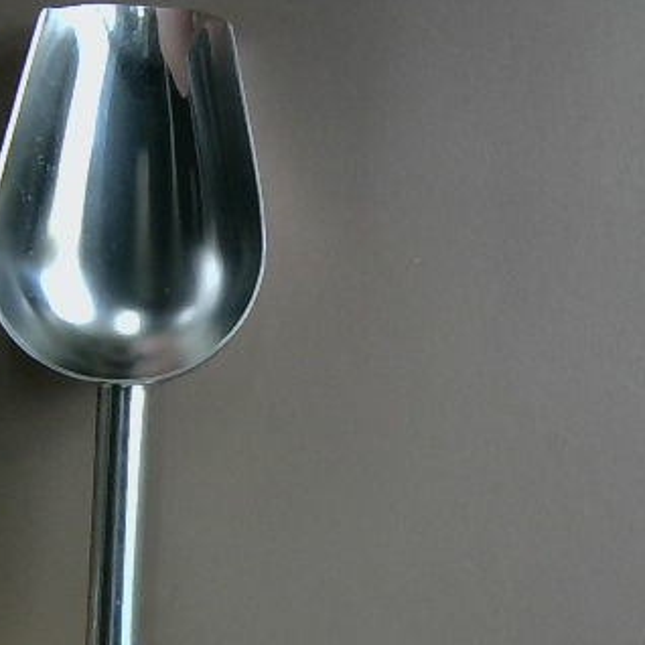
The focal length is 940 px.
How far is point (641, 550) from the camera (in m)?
0.389
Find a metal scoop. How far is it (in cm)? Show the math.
Location: (124, 211)
Opposite edges: (9, 332), (232, 332)
Size in pixels = 232 - 9 = 223 px
Physical size ≈ 7.5 cm
Depth = focal length × physical size / size in pixels = 940 × 7.5 / 223 = 31.6 cm
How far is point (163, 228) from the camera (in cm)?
35.1
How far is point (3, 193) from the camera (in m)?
0.328
